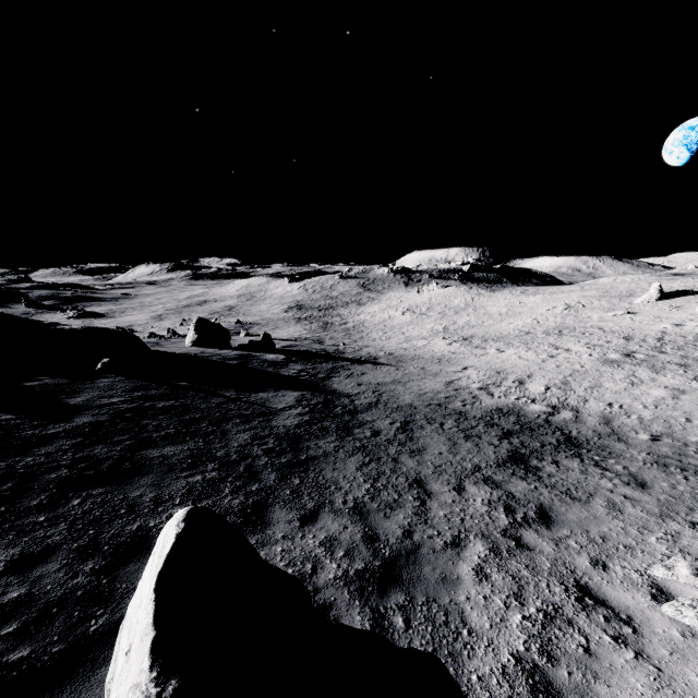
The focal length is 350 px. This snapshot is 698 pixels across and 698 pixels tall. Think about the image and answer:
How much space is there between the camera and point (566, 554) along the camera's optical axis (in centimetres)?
642

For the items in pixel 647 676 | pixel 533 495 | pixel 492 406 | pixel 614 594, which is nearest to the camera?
pixel 647 676

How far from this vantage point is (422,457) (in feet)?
35.4

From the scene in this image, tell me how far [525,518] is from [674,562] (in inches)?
94.4

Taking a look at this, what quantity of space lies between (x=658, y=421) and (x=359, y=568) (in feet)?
50.8

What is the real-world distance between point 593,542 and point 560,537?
1.92ft

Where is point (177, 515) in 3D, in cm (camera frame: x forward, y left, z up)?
(218, 107, -104)

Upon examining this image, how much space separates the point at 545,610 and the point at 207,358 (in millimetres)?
21033

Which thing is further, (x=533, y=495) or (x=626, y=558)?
(x=533, y=495)

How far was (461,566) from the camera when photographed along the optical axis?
602 centimetres

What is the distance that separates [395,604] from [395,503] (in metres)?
2.93

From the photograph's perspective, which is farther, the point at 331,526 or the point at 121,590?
the point at 331,526

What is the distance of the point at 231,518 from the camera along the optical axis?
6527 mm

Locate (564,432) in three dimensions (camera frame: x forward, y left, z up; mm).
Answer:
(13930, -8597, -3330)

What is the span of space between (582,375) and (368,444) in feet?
56.3

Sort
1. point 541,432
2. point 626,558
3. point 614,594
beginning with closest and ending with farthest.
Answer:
point 614,594 → point 626,558 → point 541,432

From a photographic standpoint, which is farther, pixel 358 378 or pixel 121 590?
pixel 358 378

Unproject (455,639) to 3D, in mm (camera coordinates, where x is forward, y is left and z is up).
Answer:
(4578, -1395, -3813)

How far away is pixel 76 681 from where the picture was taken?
11.6 feet

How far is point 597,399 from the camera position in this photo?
690 inches

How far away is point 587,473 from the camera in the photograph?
1019 cm

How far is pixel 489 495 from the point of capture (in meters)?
8.66

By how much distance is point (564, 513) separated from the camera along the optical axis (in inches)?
311
